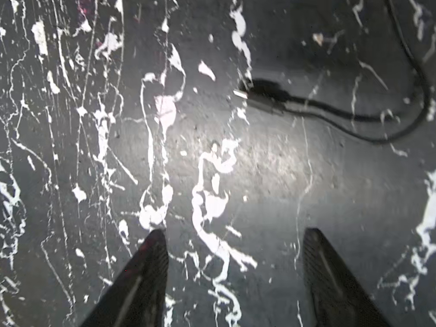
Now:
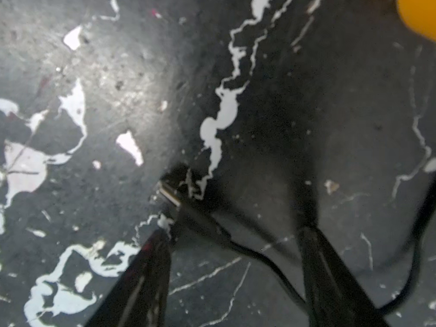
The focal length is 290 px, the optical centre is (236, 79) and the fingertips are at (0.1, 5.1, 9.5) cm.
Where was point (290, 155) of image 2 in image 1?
[283, 31]
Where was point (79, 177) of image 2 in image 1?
[190, 103]
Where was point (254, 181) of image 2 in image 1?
[274, 58]
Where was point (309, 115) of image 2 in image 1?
[280, 1]
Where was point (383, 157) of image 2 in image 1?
[335, 2]
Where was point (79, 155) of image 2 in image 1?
[186, 89]
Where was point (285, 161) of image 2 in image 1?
[284, 36]
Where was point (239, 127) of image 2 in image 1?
[250, 29]
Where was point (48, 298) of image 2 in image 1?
[202, 206]
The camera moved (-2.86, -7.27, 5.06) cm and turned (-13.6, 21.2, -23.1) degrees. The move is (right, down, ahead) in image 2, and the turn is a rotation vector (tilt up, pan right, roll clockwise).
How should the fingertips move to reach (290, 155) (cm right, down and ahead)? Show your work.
Same point in image 1: (283, 31)
Lens distortion: small
With the camera's turn undone = (283, 31) rotated by (13.6, -21.2, 23.1) degrees = (207, -40)
Parallax in y = -40 - 155 = -195 px
Pixels from centre = -40 - 79 = -119 px
Depth = (focal length * move down - pixels from centre * move ahead) / parallax = (290 * (-7.27) - (-119) * 5.06) / (-195) = (-2108.3 - (-602.14)) / (-195) = -1506.16 / (-195) = 7.7 cm
Right of the camera = (x - centre x) * depth / focal length = (290 - 236) * 7.7 / 290 = 1.4 cm
Down from the camera = (y - centre y) * depth / focal length = (155 - 79) * 7.7 / 290 = 2.0 cm
From the fingertips = (right, down, depth) - fingertips = (1.4, 2.0, 7.7) - (0.1, 5.1, 9.5) = (1.3, -3.1, -1.8) cm
Between the fingers? no
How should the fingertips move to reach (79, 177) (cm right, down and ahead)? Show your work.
Same point in image 1: (190, 103)
Lens distortion: small
With the camera's turn undone = (190, 103) rotated by (13.6, -21.2, 23.1) degrees = (76, -14)
Parallax in y = -14 - 177 = -191 px
Pixels from centre = -14 - 79 = -93 px
Depth = (focal length * move down - pixels from centre * move ahead) / parallax = (290 * (-7.27) - (-93) * 5.06) / (-191) = (-2108.3 - (-470.58)) / (-191) = -1637.72 / (-191) = 8.6 cm
Right of the camera ≈ -4.7 cm
Down from the camera ≈ 2.7 cm
From the fingertips = (right, down, depth) - fingertips = (-4.7, 2.7, 8.6) - (0.1, 5.1, 9.5) = (-4.8, -2.4, -0.9) cm
Between the fingers? no
